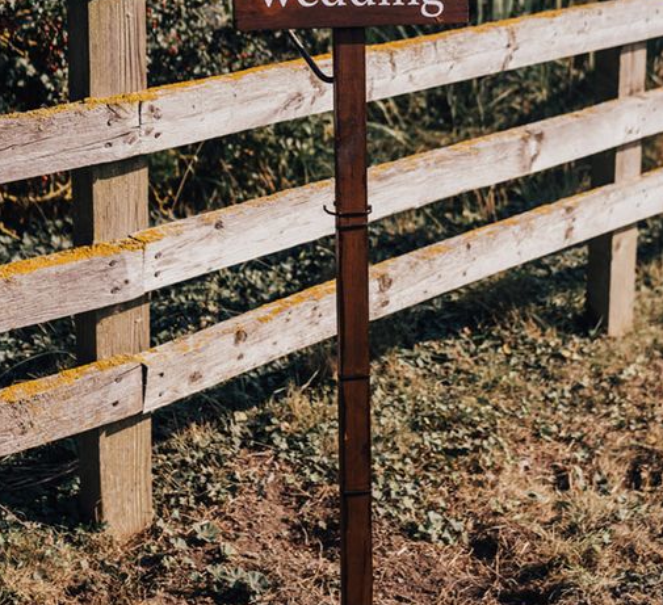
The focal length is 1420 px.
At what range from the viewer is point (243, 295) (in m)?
5.61

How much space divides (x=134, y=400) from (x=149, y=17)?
2222 mm

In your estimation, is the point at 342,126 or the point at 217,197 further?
the point at 217,197

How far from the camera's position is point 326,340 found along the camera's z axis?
509 cm

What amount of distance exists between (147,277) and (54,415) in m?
0.46

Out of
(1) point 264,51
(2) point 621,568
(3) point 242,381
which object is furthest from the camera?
(1) point 264,51

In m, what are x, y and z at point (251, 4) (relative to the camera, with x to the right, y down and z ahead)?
(-0.18, -0.67, 3.19)

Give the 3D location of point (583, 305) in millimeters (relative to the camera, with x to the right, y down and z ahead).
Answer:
(1069, 11, 6002)

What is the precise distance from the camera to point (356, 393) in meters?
3.55

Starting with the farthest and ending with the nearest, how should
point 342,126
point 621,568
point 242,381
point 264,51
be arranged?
point 264,51 → point 242,381 → point 621,568 → point 342,126

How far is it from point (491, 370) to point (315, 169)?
144cm

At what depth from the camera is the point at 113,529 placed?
4.26 meters

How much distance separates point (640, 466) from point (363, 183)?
6.57ft

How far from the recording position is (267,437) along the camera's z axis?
4.87 meters

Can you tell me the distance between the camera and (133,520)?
432 centimetres

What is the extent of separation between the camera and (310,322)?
179 inches

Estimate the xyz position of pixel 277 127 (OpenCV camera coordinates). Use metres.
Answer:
(-0.24, -0.78, 6.34)

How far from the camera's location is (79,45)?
12.5ft

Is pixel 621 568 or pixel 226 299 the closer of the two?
pixel 621 568

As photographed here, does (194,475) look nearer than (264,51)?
Yes

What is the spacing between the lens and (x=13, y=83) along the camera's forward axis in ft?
19.0

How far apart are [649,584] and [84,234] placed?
76.3 inches

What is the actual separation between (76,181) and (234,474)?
1.21 meters
